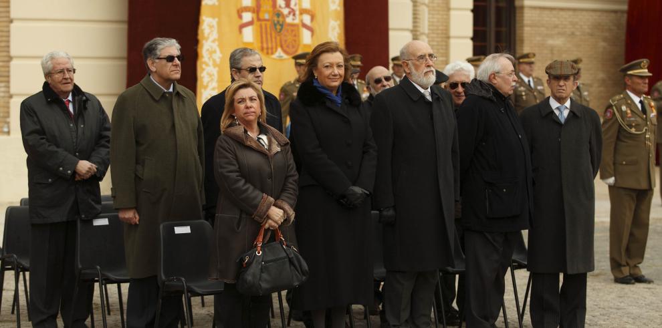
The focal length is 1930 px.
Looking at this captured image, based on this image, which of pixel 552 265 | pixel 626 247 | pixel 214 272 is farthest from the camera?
pixel 626 247

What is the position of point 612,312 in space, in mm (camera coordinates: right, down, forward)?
(2174, 1148, 14910)

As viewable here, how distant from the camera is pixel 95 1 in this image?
24580 millimetres

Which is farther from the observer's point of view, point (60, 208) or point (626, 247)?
point (626, 247)

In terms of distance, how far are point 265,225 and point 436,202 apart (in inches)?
70.1

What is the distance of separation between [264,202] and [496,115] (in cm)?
233

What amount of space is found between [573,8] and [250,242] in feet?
93.7

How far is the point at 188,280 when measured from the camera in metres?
12.2

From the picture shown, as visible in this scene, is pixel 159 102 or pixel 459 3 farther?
pixel 459 3

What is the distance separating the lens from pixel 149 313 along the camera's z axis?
12199 mm

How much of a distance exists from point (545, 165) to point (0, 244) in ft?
34.0

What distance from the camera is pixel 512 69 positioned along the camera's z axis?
12.9 metres

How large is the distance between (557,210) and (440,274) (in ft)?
4.89

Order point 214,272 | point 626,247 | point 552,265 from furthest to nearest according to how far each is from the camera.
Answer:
point 626,247 → point 552,265 → point 214,272

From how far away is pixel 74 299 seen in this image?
12749mm

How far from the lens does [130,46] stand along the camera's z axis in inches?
954

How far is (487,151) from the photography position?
12.5 metres

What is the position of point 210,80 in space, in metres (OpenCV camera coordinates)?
(-1.53, -1.06, 24.41)

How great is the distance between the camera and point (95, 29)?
2467 centimetres

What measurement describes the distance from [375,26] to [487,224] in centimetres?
1405

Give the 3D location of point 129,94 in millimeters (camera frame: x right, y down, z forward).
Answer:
(-1259, -434, 12041)

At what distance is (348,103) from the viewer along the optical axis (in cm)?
1206

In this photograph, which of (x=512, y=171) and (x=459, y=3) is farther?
(x=459, y=3)
